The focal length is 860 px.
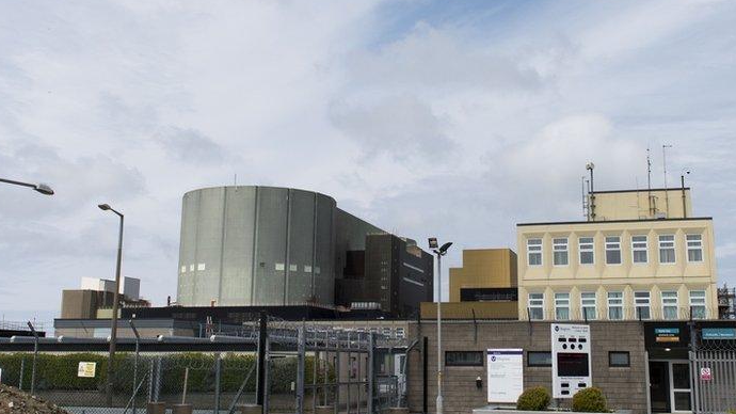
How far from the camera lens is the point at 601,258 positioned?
4972 centimetres

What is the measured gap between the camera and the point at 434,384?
36593 millimetres

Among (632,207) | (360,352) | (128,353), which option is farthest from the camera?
(632,207)

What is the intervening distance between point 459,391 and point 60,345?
28.7 meters

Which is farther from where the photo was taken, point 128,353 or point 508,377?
point 128,353

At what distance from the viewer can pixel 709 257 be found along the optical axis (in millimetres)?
47694

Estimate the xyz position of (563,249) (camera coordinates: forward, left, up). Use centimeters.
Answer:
(5052, -1154, -249)

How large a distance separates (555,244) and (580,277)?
244cm

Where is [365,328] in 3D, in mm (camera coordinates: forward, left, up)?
(74766, 230, -10586)

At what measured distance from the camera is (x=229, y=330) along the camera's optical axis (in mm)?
62507

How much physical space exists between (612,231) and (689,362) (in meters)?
16.6

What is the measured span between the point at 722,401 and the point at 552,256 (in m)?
18.8

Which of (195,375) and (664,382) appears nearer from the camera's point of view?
(664,382)

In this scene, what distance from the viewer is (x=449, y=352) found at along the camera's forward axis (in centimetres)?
3662

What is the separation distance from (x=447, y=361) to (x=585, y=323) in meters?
6.03

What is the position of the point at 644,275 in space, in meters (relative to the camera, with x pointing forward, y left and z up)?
(48.59, -15.72, -3.91)

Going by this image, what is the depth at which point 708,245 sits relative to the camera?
47773mm

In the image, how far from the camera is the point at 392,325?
7364 centimetres

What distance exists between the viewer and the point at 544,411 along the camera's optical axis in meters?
17.1

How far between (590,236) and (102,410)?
29.1 m

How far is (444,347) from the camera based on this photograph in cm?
3672

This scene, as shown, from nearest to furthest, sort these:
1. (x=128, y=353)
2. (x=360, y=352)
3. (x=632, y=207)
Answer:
(x=360, y=352) < (x=128, y=353) < (x=632, y=207)
